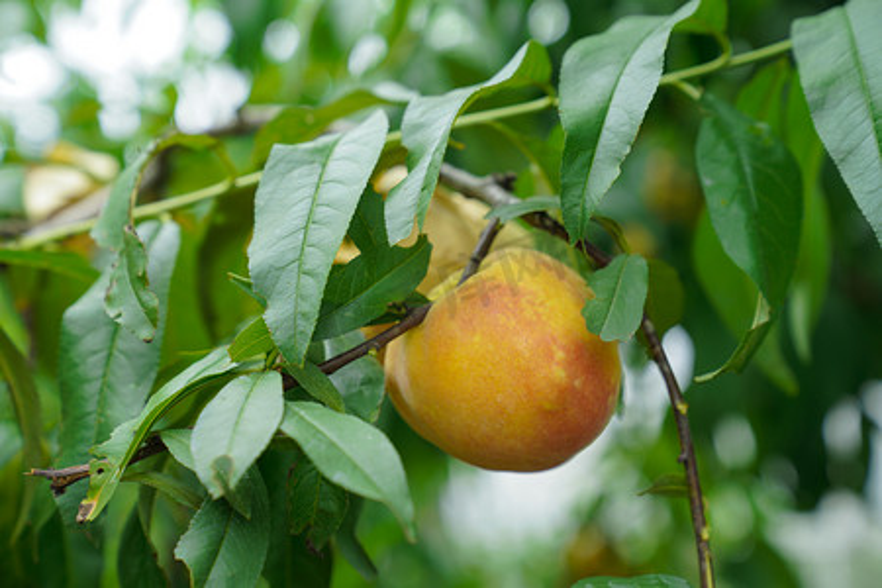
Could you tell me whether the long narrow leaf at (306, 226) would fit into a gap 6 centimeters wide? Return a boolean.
True
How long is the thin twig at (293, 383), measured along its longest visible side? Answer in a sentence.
The actual length of the thin twig at (293, 383) is close to 14.2 centimeters.
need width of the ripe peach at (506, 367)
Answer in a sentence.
The real-world width of the ripe peach at (506, 367) is close to 7.1 centimeters.
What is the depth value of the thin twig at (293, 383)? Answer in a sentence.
The z-distance from the camera to the thin twig at (293, 383) is 39.4 centimeters.
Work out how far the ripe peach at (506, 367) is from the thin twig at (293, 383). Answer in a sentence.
A string stretched from the ripe peach at (506, 367) to the thin twig at (293, 383) would measure 6.7 centimeters.
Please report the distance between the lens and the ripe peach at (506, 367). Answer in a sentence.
The range from the camera to the ripe peach at (506, 367) is 41.6 centimeters.
